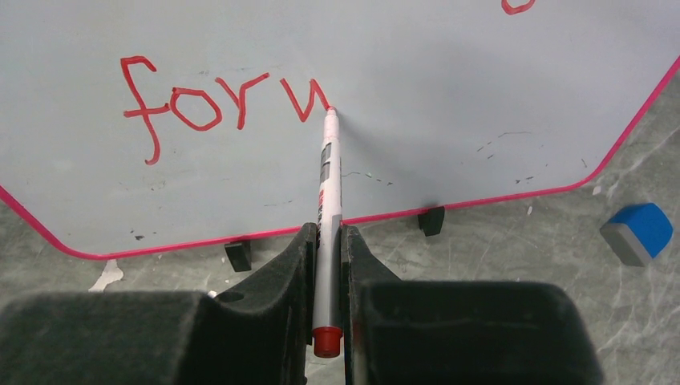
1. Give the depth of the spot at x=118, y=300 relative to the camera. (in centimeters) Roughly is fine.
3cm
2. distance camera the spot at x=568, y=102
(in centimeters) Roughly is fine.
22cm
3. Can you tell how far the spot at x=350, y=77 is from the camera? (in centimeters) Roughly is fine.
18cm
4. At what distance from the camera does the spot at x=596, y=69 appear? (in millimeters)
208mm
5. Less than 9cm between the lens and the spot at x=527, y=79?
No
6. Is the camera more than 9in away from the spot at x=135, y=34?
No
